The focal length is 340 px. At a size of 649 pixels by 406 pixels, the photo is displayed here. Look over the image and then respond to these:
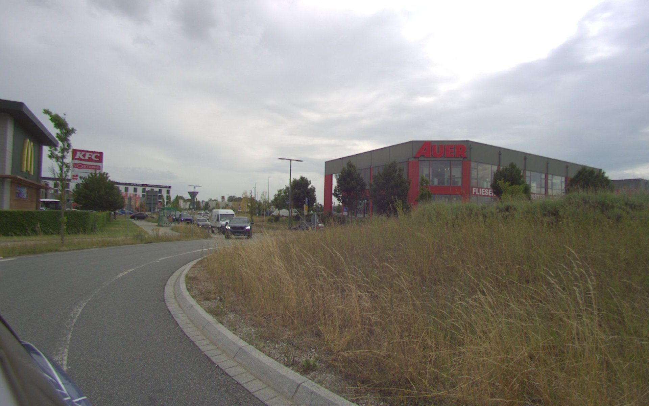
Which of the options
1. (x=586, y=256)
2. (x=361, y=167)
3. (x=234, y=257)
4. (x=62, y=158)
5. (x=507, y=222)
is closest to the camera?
(x=586, y=256)

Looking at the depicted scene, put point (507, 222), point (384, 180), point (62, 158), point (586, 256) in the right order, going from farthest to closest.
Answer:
point (384, 180), point (62, 158), point (507, 222), point (586, 256)

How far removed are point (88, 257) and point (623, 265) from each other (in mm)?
14401

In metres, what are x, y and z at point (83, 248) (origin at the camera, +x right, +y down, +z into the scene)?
(-10.71, 2.05, 15.33)

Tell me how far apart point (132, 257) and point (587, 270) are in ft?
41.8

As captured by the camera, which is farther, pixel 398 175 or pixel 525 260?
pixel 398 175

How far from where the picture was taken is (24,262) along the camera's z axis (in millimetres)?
10483

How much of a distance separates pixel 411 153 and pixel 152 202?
187 ft

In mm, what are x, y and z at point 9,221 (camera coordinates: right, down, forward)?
(-19172, 1204, 20848)

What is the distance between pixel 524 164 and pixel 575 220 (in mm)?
53656

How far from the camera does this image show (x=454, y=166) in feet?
182

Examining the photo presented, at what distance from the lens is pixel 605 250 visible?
5.31m

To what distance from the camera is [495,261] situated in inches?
226

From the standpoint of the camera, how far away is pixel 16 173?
92.1 feet

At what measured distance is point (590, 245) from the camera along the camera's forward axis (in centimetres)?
559

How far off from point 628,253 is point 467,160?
143ft

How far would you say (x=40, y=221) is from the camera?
22451mm

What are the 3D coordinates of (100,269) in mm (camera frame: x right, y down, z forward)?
(-6001, 1793, 9243)

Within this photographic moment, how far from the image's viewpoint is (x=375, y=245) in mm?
8780

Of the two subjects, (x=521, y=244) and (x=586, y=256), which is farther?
(x=521, y=244)

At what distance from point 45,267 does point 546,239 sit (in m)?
12.4

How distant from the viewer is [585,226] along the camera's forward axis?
262 inches

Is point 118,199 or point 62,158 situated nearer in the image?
point 62,158
